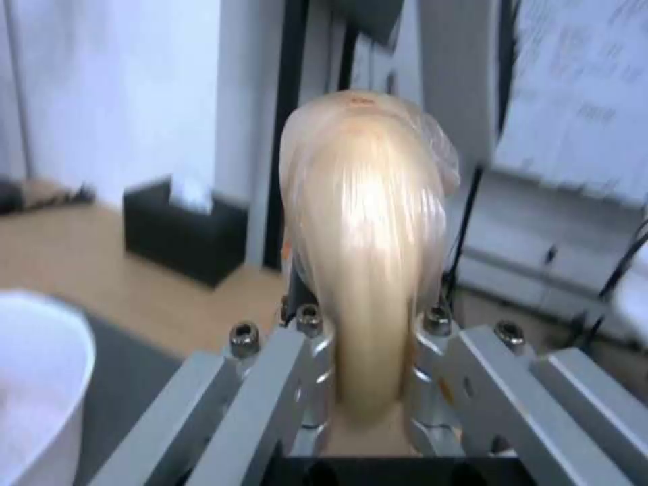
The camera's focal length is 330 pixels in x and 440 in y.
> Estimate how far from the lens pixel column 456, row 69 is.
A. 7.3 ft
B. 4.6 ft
B.
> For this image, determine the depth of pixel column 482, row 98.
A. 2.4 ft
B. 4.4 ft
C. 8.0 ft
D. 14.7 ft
B.
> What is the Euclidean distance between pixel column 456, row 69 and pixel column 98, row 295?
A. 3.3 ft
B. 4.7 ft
B.
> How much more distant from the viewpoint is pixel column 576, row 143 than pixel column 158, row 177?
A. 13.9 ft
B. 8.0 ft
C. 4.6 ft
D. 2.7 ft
C.
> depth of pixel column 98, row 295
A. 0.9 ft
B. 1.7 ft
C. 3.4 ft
B.
